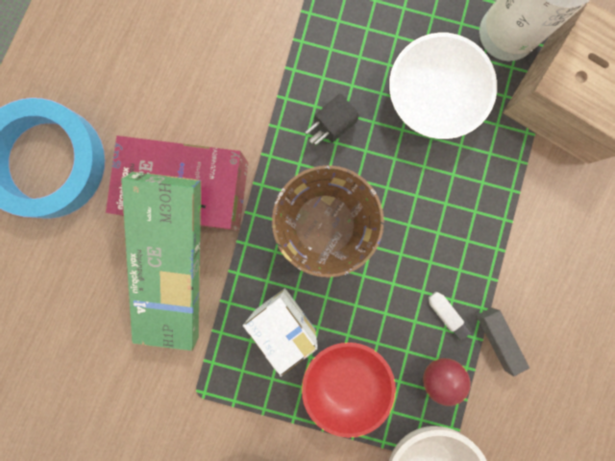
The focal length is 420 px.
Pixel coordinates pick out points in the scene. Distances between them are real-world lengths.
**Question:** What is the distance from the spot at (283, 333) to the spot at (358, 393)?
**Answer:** about 12 cm

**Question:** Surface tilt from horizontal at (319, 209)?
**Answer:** about 0°

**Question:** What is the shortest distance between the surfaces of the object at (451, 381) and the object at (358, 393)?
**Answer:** about 3 cm

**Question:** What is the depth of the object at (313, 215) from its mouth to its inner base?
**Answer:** about 6 cm

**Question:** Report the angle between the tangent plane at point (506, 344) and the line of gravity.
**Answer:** about 90°

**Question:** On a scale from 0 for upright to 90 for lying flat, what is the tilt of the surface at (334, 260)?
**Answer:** about 16°

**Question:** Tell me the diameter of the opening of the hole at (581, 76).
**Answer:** about 1 cm

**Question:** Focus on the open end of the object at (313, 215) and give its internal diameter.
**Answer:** about 8 cm

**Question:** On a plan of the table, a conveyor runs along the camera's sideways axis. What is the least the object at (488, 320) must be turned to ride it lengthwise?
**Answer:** about 63°

